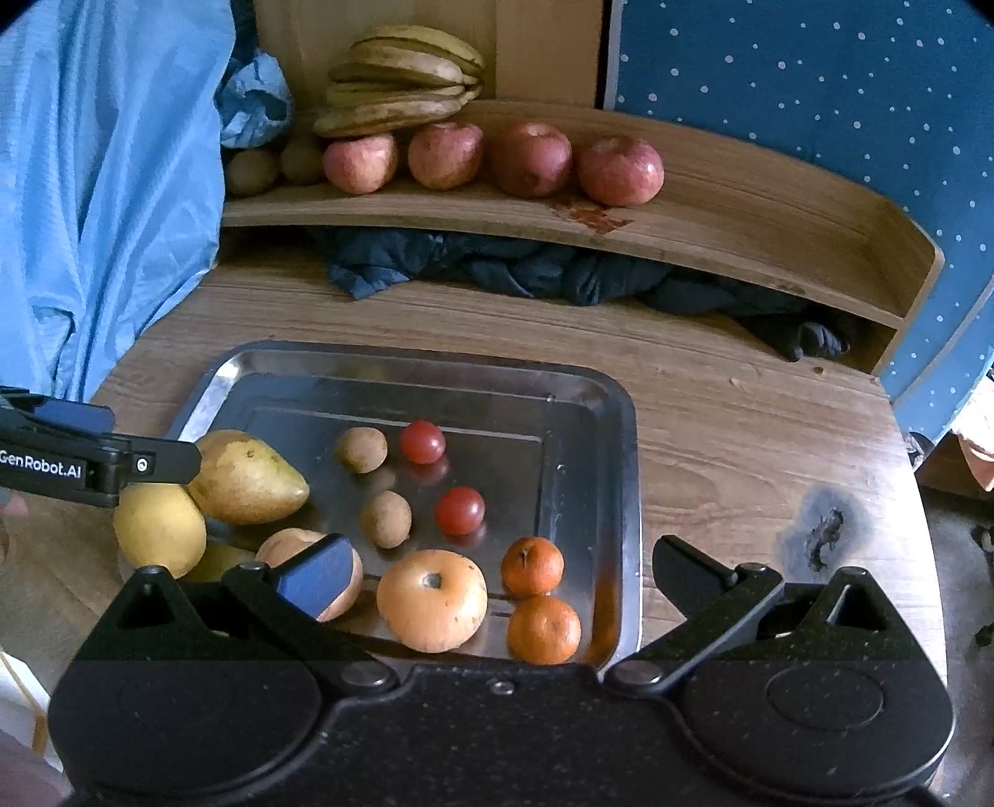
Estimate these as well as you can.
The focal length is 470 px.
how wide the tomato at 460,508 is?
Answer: 2.5 centimeters
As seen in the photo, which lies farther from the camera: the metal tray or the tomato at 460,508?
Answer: the metal tray
